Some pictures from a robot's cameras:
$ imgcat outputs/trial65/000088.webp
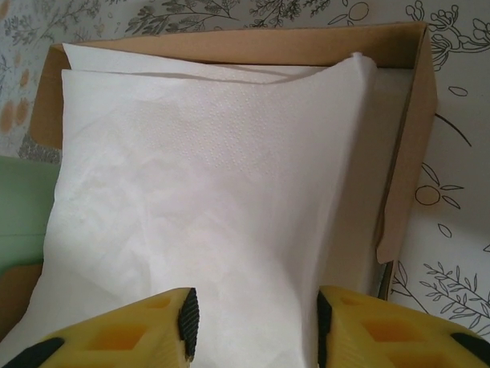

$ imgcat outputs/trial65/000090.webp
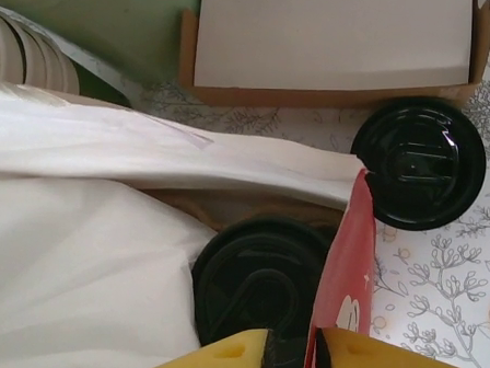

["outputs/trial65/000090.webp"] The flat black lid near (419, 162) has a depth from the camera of 293 mm.
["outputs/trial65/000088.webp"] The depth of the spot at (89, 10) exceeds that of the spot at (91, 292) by 116 mm.
